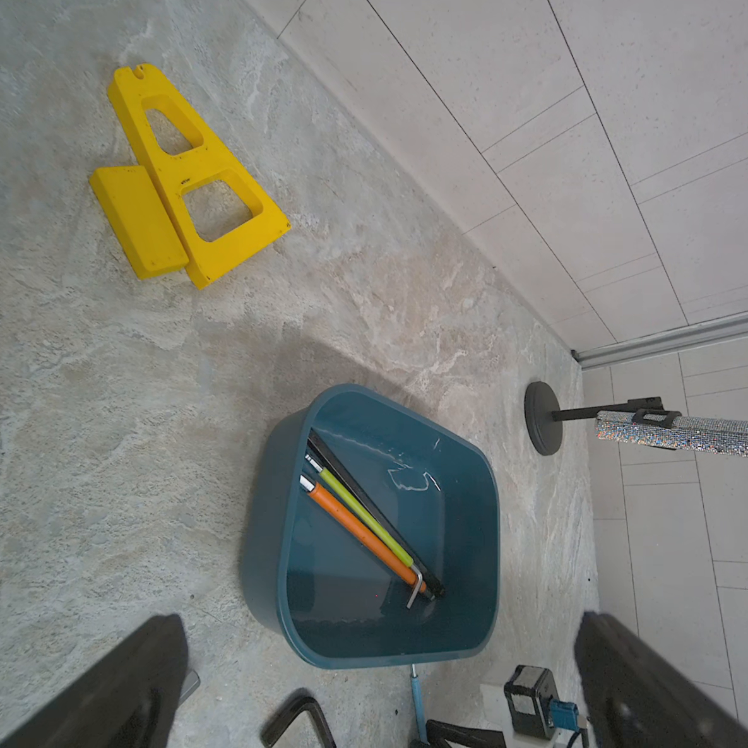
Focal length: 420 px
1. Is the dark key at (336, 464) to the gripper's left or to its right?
Left.
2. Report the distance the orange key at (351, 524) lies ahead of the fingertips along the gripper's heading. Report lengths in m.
0.194 m.
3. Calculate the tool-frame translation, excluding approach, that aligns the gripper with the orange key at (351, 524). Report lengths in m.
Left 0.026 m / down 0.157 m.
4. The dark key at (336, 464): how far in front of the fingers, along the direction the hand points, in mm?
214 mm.
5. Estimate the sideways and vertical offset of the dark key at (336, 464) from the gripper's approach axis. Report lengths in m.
Left 0.038 m / down 0.117 m.
